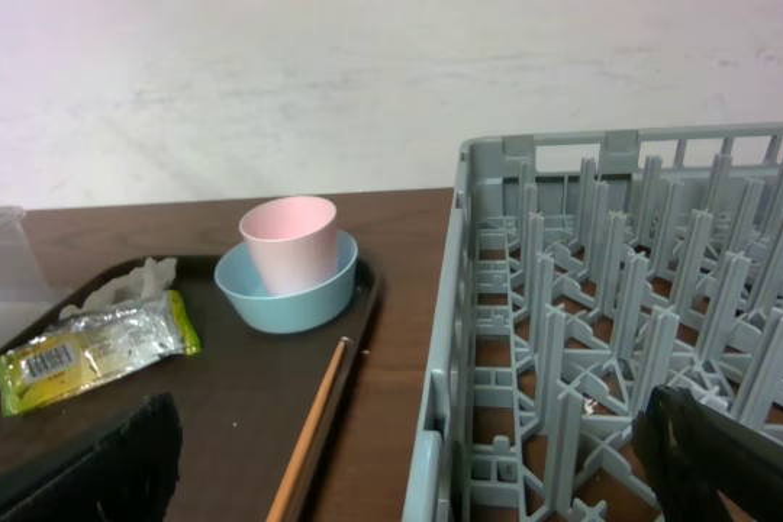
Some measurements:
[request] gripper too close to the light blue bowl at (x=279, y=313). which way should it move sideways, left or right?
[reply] right
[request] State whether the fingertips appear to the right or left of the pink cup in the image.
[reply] right
